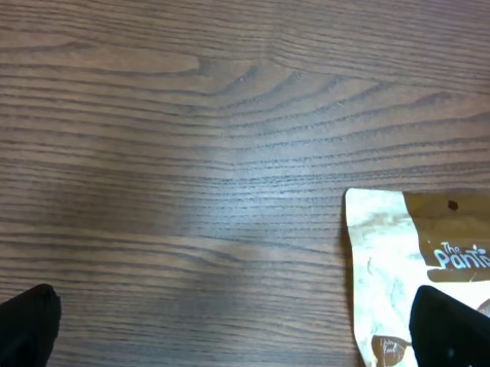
> What advance is still needed to bring the fingertips level with the bag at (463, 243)? Reply in plain English.
The approach depth from the fingertips to the bag is about 0.114 metres.
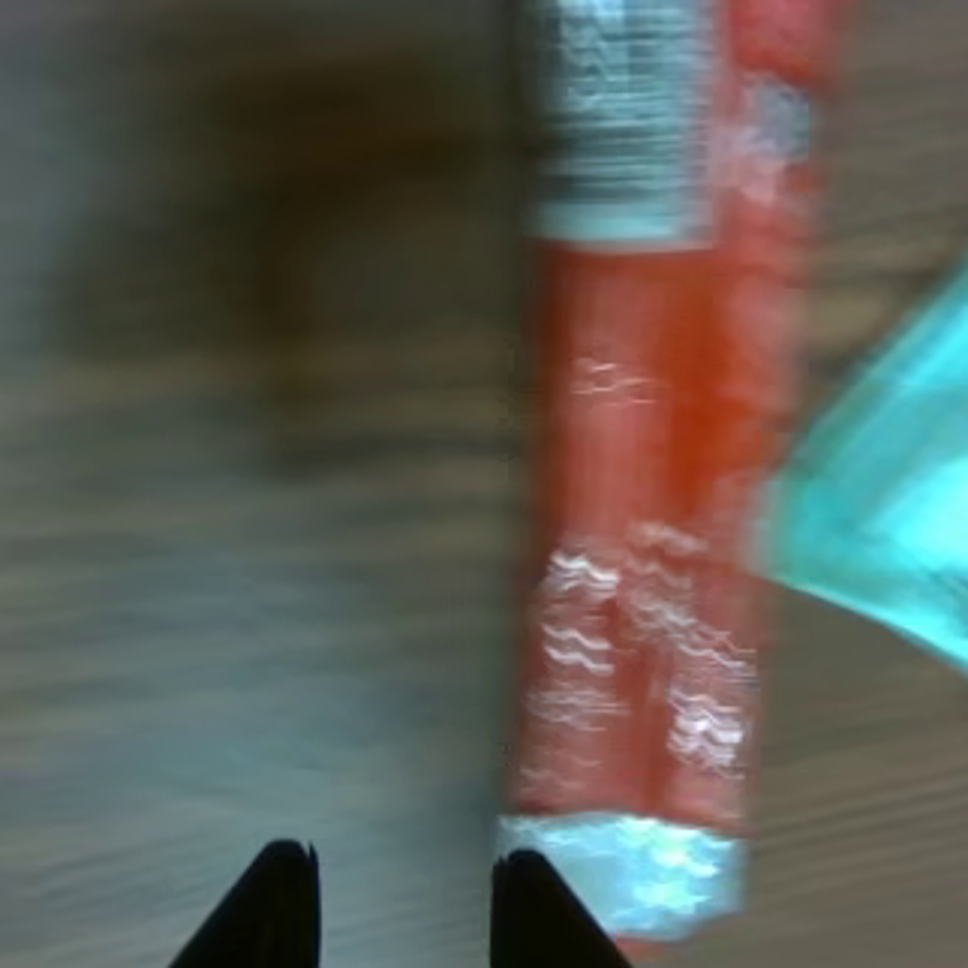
> What advance is still needed to bring the fingertips level with the barcode at (641, 94)? Reply in plain English.
The approach depth from the fingertips to the barcode at (641, 94) is about 0.046 metres.
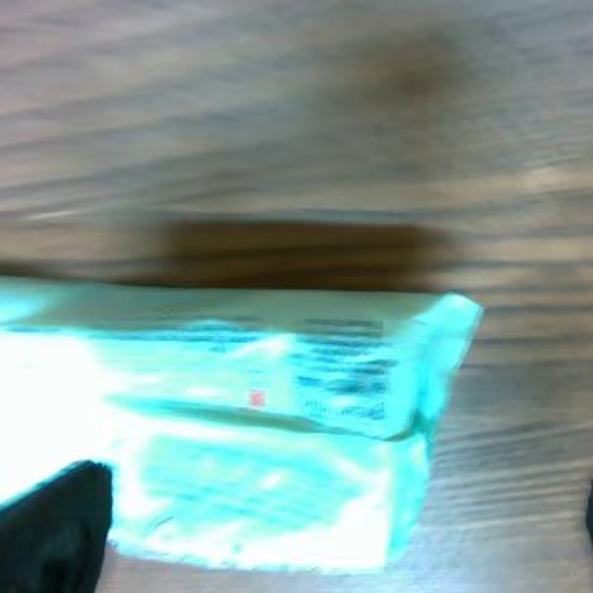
> What advance is still needed to bring the fingertips level with the green packet? Reply in plain English.
The approach depth from the fingertips to the green packet is about 0.023 metres.
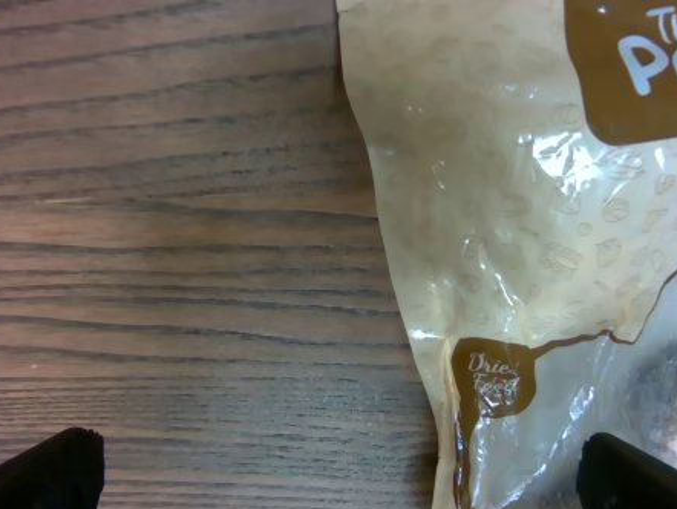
> What advance is still needed to bring the fingertips level with the packet? Reply in plain English.
The approach depth from the fingertips to the packet is about 0.023 metres.
